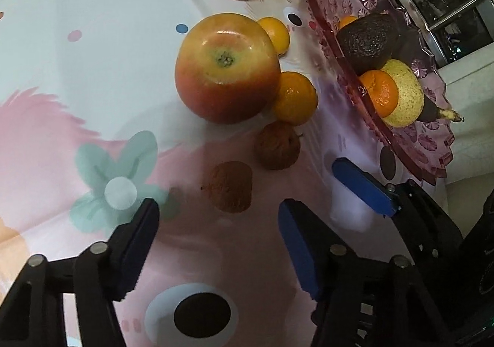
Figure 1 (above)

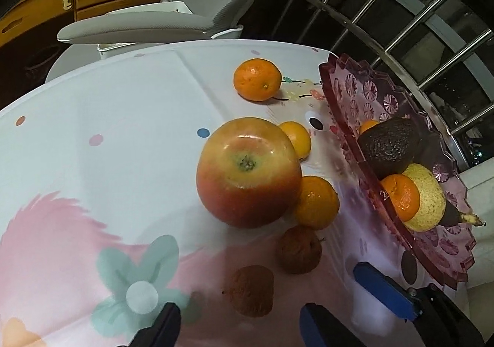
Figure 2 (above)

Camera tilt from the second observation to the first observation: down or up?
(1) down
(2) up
1
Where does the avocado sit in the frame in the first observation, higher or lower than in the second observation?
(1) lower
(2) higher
2
